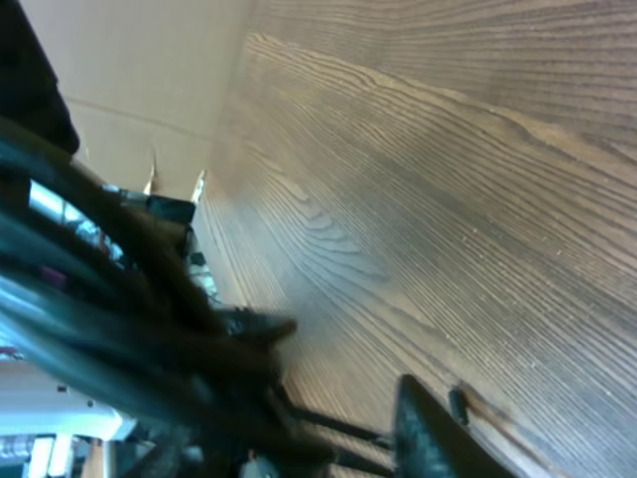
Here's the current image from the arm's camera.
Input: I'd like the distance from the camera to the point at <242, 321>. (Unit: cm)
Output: About 64.6 centimeters.
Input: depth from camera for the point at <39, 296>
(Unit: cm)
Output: About 5.3 centimeters.
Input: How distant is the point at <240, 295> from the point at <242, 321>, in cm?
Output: About 4.4 centimeters.
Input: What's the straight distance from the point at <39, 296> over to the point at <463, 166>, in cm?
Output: About 31.6 centimeters.
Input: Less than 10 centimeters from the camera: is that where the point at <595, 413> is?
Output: No.
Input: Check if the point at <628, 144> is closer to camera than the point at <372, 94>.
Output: Yes.
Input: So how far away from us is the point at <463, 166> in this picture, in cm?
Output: About 32.6 centimeters.
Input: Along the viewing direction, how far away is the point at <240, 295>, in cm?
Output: About 66.9 centimeters.
